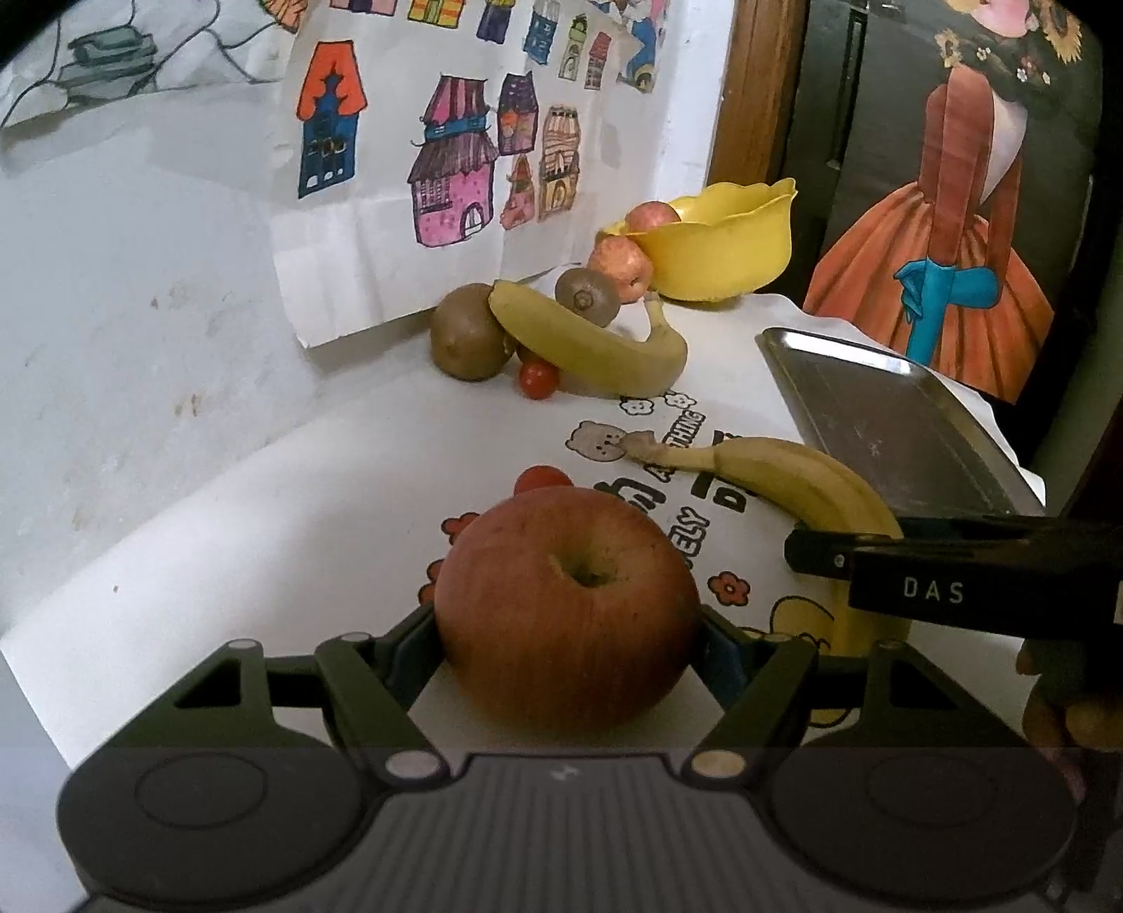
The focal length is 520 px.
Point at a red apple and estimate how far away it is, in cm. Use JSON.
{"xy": [569, 598], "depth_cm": 11.4}
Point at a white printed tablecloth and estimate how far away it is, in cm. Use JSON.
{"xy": [295, 520], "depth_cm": 19.5}
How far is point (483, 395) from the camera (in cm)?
30.1
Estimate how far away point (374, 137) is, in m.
0.211
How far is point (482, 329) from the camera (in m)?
0.289
